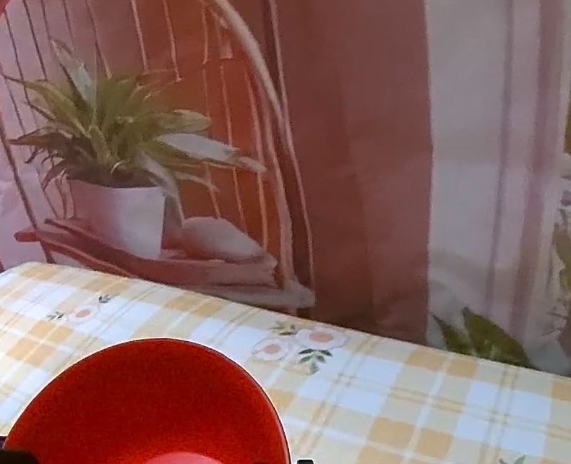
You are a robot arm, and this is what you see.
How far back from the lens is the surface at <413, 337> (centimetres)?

47.2 cm

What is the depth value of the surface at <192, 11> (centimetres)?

40.3 cm

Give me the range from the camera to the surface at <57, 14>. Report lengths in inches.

18.3 in

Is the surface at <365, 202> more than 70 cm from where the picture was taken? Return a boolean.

false

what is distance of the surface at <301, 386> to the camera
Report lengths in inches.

13.9 in

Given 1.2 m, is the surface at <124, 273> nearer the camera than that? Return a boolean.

true

